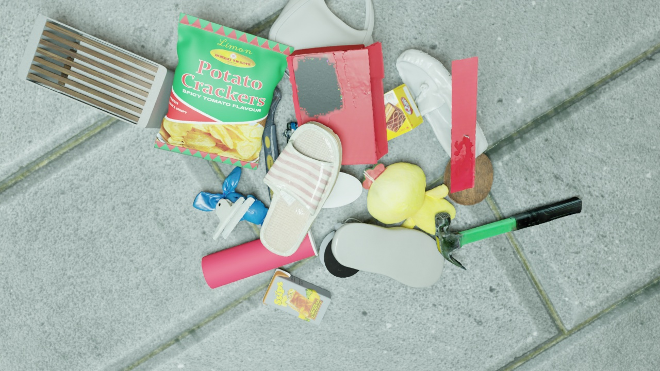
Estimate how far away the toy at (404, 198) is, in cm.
93.7
